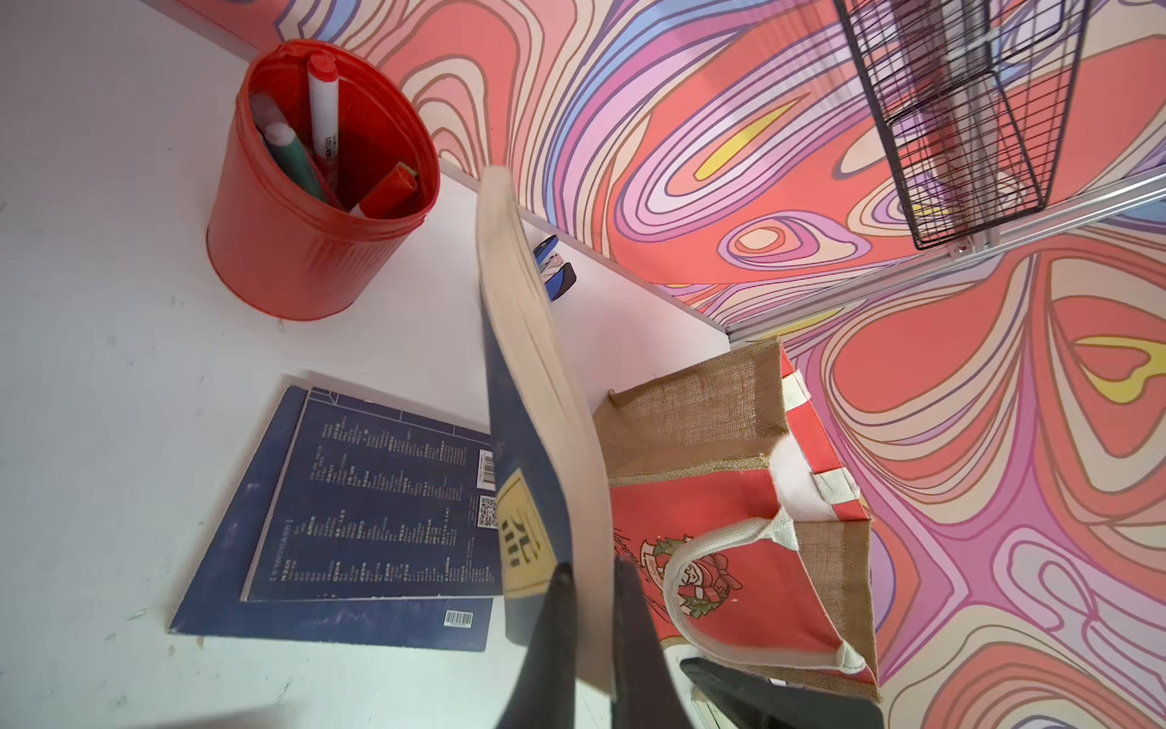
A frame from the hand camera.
### How long is the red pen cup near <297, 256>?
17.4 centimeters

### Report the point-to-point distance between the navy book near <382, 527> and the red pen cup near <297, 256>.
19.3 centimeters

### Please compare the navy book near <382, 527> and the red pen cup near <297, 256> and say which is nearer to the camera.
the red pen cup

